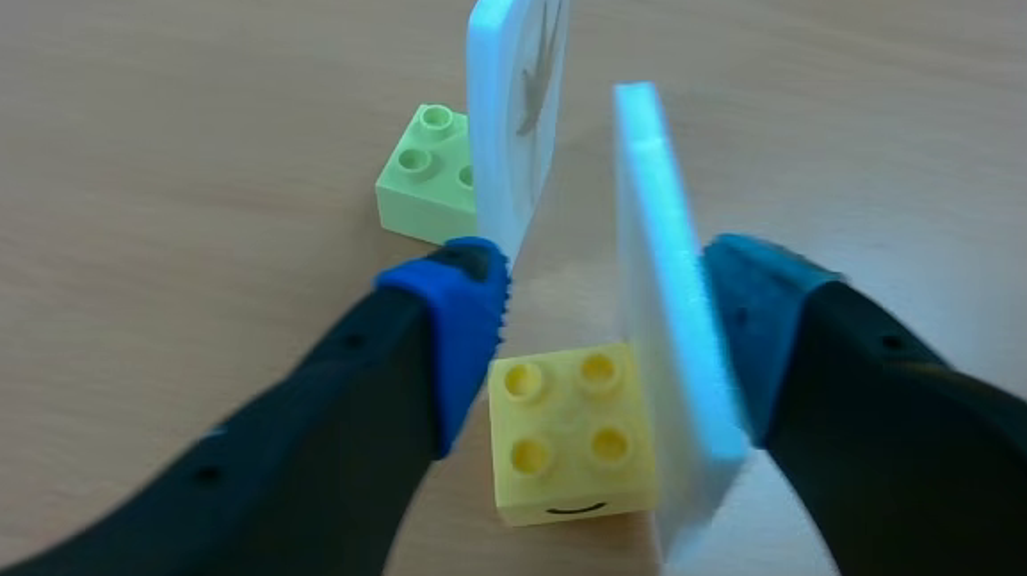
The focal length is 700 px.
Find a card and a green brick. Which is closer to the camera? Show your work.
Card: at (518, 18), depth ~ 11.0 cm
Green brick: at (424, 187), depth ~ 17.5 cm
Comparison: 11.0 < 17.5
Closer to the camera: card
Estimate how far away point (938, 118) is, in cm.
25.2
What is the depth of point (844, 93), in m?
0.252
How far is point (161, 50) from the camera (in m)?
0.218
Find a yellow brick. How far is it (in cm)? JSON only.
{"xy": [570, 434], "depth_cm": 14.2}
